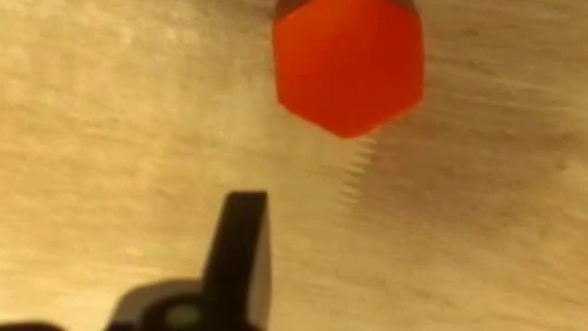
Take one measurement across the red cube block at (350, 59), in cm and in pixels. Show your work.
Actual size ≈ 3.7 cm
Opposite edges: (274, 60), (425, 59)
Size in pixels = √((425 - 274)² + (60 - 59)²) = 151 px
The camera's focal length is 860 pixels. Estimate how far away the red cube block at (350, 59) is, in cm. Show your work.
Distance = focal length × actual size / size in pixels = 860 × 3.7 / 151 = 21.1 cm
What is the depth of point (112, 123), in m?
0.244
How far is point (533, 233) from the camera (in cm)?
26.1
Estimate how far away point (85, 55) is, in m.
0.237
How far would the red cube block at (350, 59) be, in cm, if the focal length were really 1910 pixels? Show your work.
Distance = focal length × actual size / size in pixels = 1910 × 3.7 / 151 = 46.8 cm
